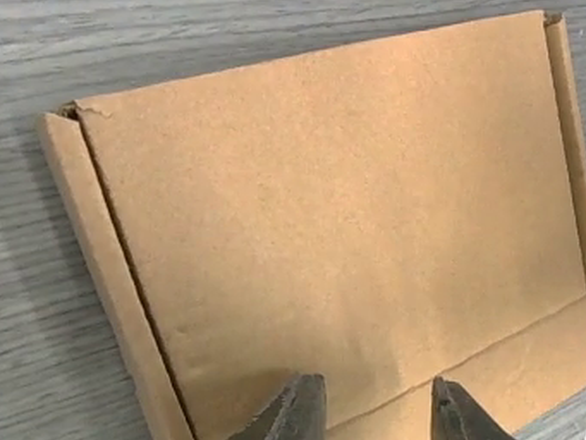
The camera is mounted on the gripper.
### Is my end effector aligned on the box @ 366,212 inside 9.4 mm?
No

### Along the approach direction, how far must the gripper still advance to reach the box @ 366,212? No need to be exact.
Around 36 mm

